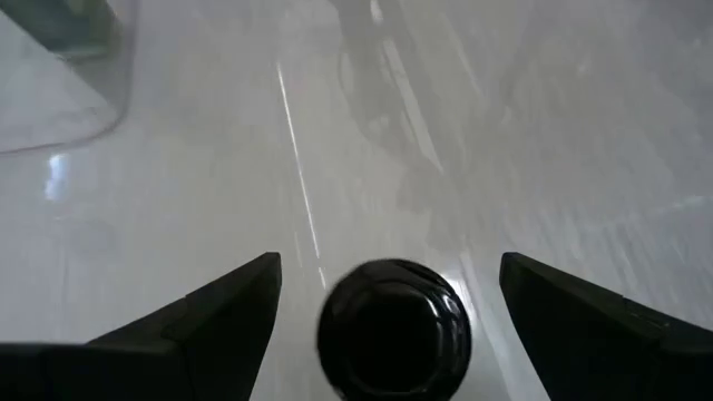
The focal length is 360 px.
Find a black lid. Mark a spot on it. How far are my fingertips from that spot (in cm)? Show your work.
Where the fingertips would meet: pixel (392, 266), depth ~ 11.0 cm
Black lid: pixel (394, 328), depth ~ 10.0 cm
Forward = object depth - fingertip depth = 10.0 - 11.0 = -1.0 cm
Right of the fingertips ~ 0.0 cm
Down from the fingertips ~ 1.6 cm
Straight-line distance = sqrt(forward**2 + right**2 + down**2) = sqrt((-1.0)**2 + 0.0**2 + 1.6**2) = 1.9 cm
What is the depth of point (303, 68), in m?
0.270
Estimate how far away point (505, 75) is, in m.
0.255
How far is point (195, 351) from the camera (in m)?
0.061
